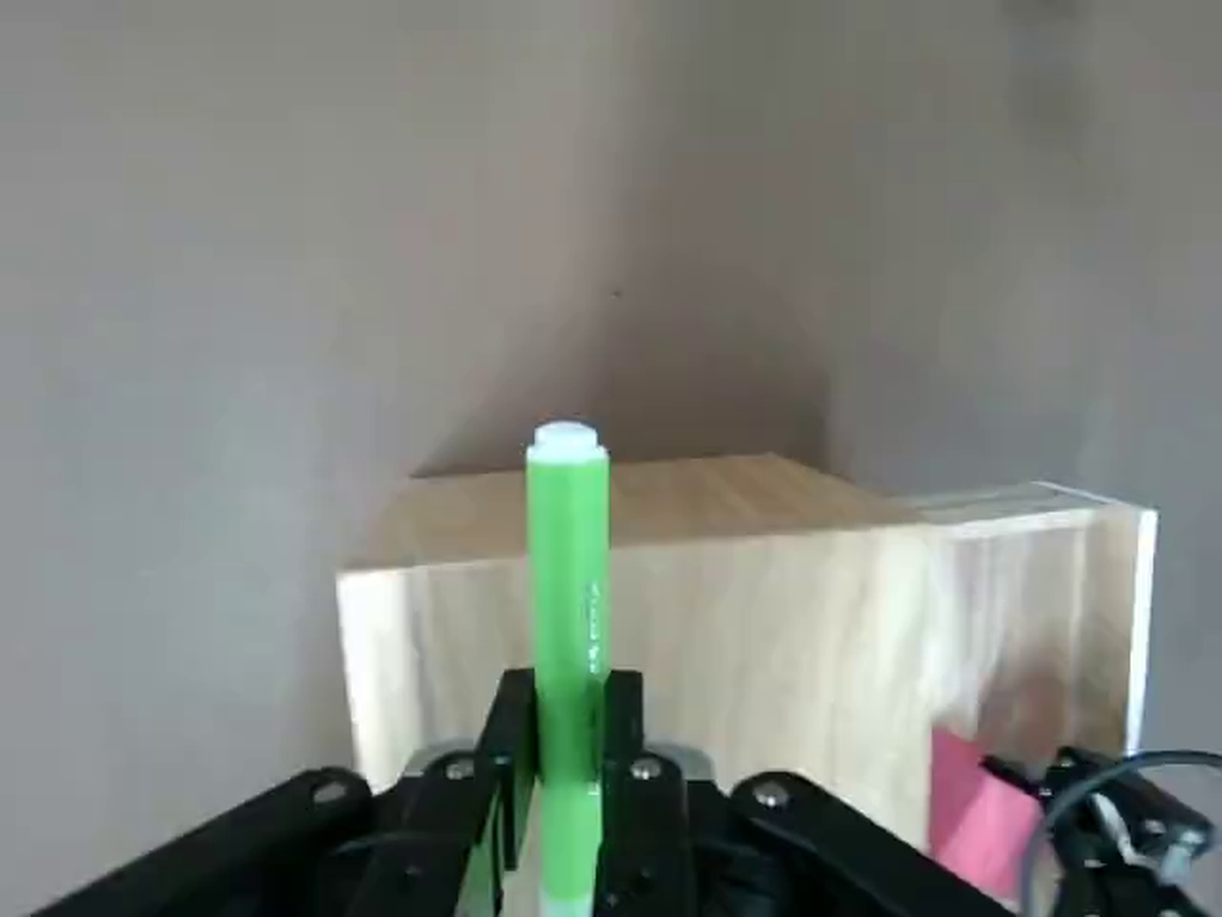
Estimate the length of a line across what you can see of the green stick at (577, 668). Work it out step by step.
Actual span ≈ 1.4 cm
Edge pixels: (533, 668), (606, 668)
Span in pixels = 606 - 533 = 73 px
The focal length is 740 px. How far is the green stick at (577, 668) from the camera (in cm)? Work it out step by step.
Depth = focal length · actual span / span in pixels = 740 · 1.4 / 73 = 14.2 cm
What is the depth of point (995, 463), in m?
0.542
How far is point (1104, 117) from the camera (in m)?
0.509
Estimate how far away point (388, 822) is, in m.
0.104
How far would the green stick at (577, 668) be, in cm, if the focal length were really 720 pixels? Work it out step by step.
Depth = focal length · actual span / span in pixels = 720 · 1.4 / 73 = 13.8 cm
